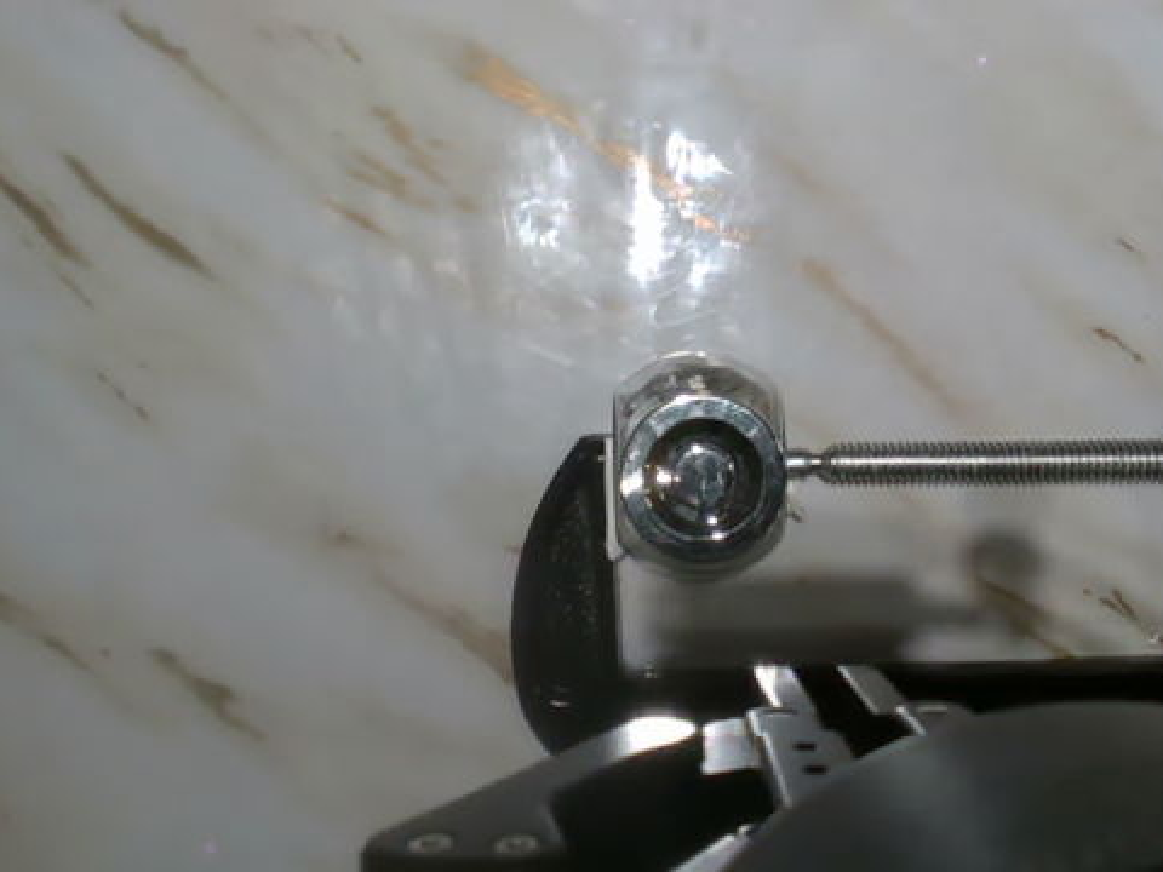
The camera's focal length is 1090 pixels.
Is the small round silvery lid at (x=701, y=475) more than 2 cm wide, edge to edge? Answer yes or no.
Yes.

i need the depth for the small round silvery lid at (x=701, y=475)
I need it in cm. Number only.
35.5

